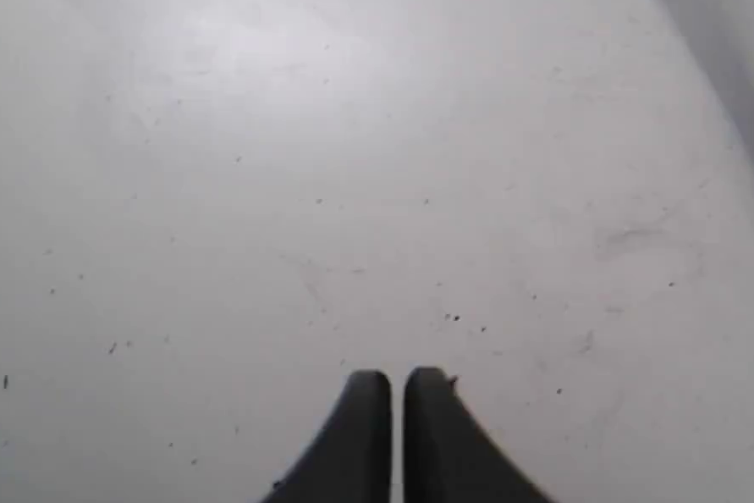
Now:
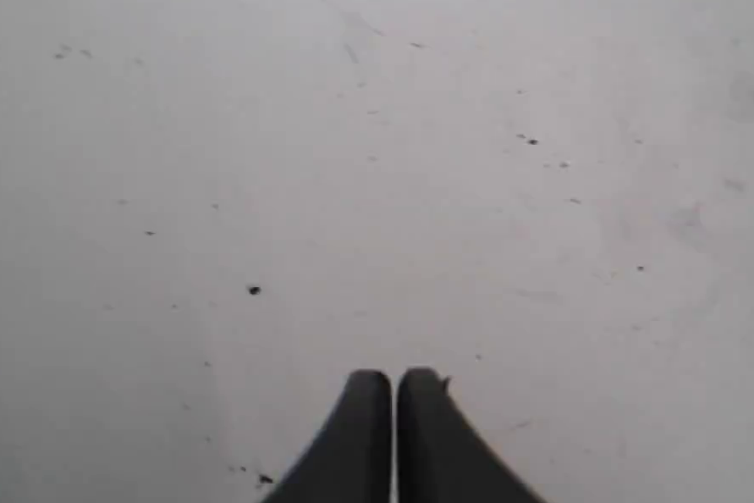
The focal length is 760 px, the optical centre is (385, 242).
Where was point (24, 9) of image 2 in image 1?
[78, 324]
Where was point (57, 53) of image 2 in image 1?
[107, 348]
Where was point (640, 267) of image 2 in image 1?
[560, 388]
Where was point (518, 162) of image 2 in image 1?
[448, 334]
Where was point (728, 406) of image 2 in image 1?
[657, 478]
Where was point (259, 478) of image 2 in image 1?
out of view
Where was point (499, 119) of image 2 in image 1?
[427, 307]
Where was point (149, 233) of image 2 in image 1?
[196, 458]
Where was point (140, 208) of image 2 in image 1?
[186, 442]
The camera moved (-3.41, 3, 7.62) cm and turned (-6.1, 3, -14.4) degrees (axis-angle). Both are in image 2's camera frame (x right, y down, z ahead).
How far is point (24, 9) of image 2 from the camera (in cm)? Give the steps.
Same point in image 1: (78, 324)
Lens distortion: small
Without the rotation = (78, 324) rotated by (6.1, -3, 14.4) degrees = (30, 159)
Shift in y = 159 - 9 = 150 px
Pixels from centre = 159 - 242 = -83 px
Depth = (focal length * move down - pixels from centre * move ahead) / shift = (760 * 3 - (-83) * 7.62) / 150 = (2280 - (-632.46)) / 150 = 2912.46 / 150 = 19.4 cm
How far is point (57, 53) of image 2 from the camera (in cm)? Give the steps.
Same point in image 1: (107, 348)
Lens distortion: small
Without the rotation = (107, 348) rotated by (6.1, -3, 14.4) degrees = (55, 190)
Shift in y = 190 - 53 = 137 px
Pixels from centre = 190 - 242 = -52 px
Depth = (focal length * move down - pixels from centre * move ahead) / shift = (760 * 3 - (-52) * 7.62) / 137 = (2280 - (-396.24)) / 137 = 2676.24 / 137 = 19.5 cm
